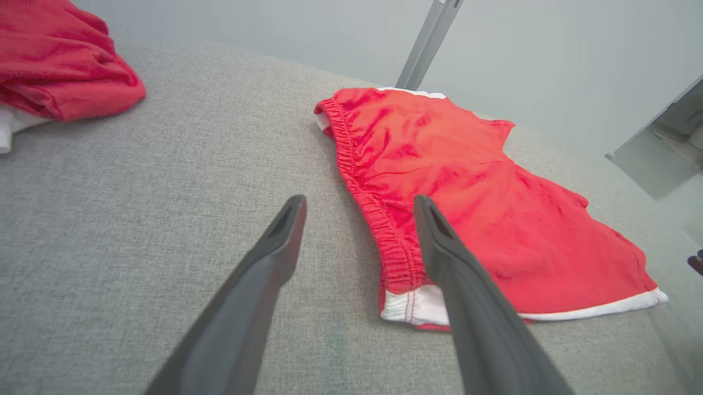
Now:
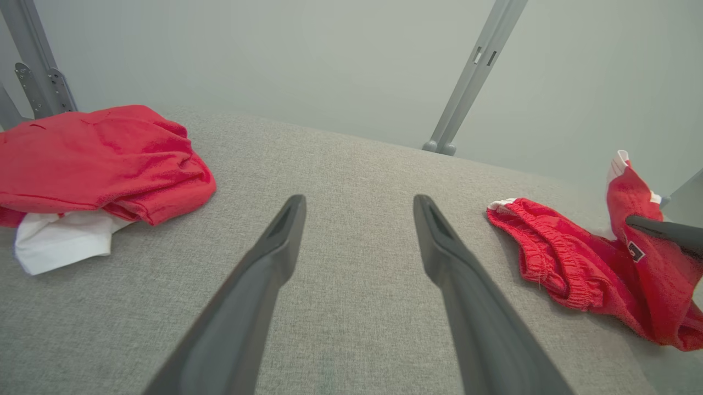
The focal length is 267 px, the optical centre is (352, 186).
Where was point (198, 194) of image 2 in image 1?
[121, 94]
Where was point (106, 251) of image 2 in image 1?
[6, 146]
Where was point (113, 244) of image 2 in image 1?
[15, 143]
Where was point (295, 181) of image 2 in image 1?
[241, 95]
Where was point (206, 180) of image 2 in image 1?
[133, 84]
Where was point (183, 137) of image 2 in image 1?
[104, 34]
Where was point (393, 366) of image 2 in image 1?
[343, 263]
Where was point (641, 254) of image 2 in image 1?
moved
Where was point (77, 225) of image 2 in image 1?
out of view
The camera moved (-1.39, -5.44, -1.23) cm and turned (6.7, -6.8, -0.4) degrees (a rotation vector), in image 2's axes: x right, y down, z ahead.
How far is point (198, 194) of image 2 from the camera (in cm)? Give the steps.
Match in image 1: (121, 94)
Lens distortion: too large to triangulate
Depth by eye ≈ 23.7 cm
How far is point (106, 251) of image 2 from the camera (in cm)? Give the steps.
Match in image 1: (6, 146)
Lens distortion: too large to triangulate
Depth by eye ≈ 18.4 cm
